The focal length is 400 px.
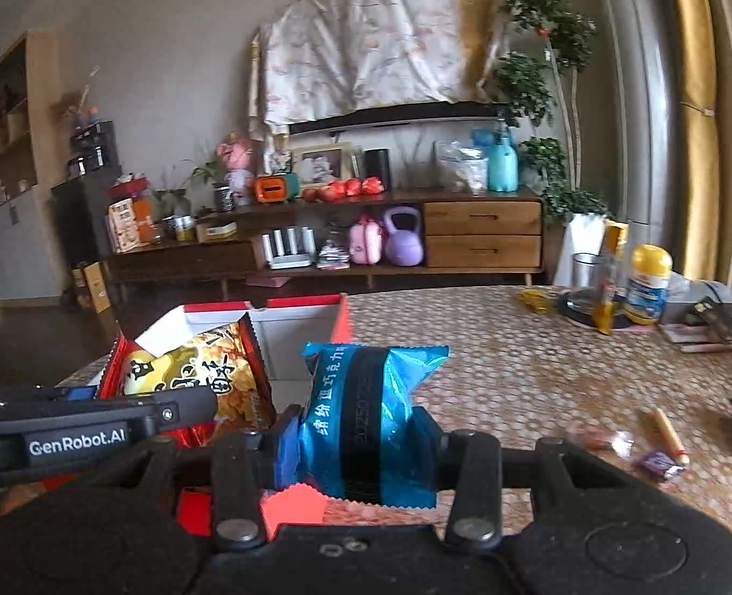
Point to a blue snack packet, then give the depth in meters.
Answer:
[366,417], 0.118 meters

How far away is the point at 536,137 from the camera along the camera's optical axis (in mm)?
1557

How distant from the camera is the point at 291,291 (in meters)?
2.02

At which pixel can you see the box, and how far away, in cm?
(306, 325), 43.0 cm

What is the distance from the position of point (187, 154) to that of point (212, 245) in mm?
650

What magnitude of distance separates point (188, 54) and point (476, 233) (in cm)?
186.9

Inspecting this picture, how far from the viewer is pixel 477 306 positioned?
60.4cm

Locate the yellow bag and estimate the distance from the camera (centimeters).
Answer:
(204, 368), 20.7 centimeters

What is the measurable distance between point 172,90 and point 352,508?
2445mm

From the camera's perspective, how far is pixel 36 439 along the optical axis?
9.1 centimetres

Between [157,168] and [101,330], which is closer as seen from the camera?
[101,330]

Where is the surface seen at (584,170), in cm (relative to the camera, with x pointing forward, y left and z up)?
(153.3, -96.7, 57.6)

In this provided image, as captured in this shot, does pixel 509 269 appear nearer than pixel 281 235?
Yes

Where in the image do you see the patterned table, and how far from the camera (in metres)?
(526, 363), 0.447 metres

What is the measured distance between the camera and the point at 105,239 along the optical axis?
2129 millimetres

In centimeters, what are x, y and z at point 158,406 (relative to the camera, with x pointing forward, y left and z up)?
(14.8, 8.7, -4.4)

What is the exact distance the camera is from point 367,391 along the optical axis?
4.84 inches

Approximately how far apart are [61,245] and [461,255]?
9.093 feet

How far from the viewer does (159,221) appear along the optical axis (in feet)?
7.31

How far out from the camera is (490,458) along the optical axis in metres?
0.08

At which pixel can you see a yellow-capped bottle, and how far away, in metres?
(648, 284), 0.454 metres
